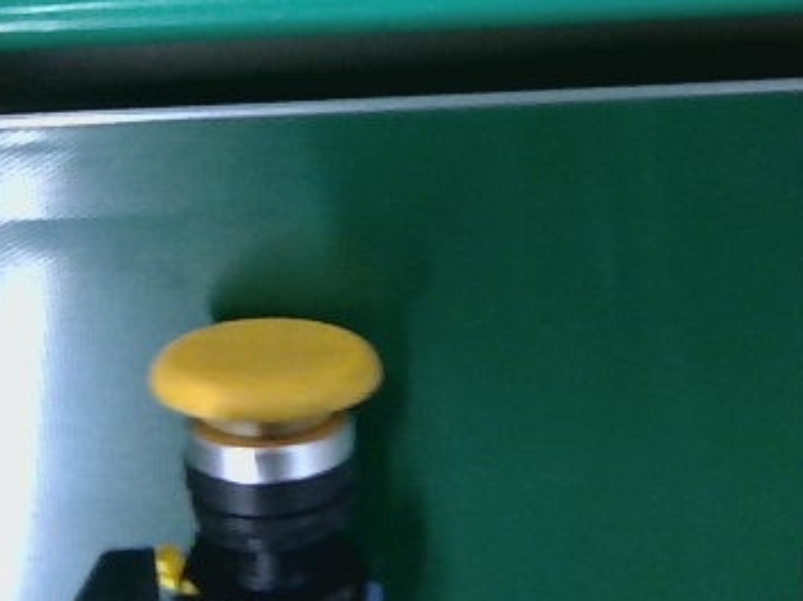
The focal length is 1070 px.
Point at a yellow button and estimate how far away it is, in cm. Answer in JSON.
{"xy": [260, 368], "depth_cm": 17.2}
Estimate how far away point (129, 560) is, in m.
0.140
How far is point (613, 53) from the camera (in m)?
0.256
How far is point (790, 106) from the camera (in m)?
0.188
